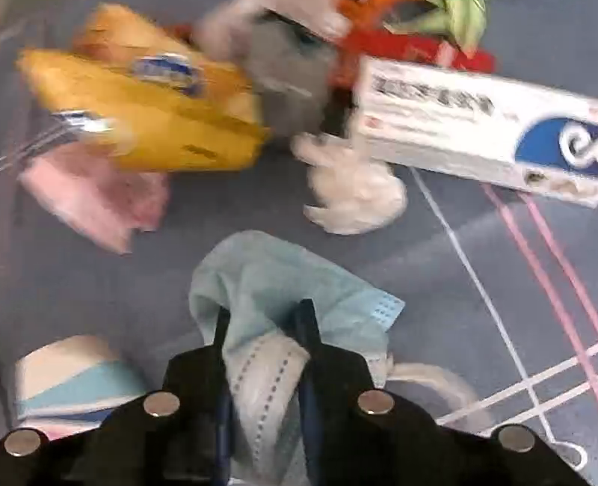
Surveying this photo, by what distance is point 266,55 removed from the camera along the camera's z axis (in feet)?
0.711

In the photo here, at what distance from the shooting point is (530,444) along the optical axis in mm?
68

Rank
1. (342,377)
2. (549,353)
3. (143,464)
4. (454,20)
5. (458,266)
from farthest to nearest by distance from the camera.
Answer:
(454,20), (458,266), (549,353), (342,377), (143,464)

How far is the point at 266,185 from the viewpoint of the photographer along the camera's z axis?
0.807 feet

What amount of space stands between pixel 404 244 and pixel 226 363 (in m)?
0.134

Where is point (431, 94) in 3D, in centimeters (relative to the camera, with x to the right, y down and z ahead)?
(6.0, -6.5, 19.3)

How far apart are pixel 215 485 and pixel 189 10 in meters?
0.368

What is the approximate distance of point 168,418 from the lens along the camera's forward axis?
7.7 cm

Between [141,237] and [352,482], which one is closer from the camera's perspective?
[352,482]

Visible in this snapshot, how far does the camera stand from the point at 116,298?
0.786 feet

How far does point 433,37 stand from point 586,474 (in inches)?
9.22

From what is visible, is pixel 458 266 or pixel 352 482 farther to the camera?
pixel 458 266

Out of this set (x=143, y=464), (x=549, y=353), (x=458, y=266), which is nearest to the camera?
(x=143, y=464)

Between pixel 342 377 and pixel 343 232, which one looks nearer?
pixel 342 377

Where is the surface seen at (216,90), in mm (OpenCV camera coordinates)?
(-38, -69, 200)

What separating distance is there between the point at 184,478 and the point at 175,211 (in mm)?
203

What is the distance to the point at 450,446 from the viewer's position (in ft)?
0.224

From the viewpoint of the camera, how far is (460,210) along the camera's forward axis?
210mm

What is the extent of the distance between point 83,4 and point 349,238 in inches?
16.14

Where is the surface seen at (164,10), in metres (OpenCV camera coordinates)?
(-0.117, -0.202, 0.354)

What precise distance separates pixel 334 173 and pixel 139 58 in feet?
0.334

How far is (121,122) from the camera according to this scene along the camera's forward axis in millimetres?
173

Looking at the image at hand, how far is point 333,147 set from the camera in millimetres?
210
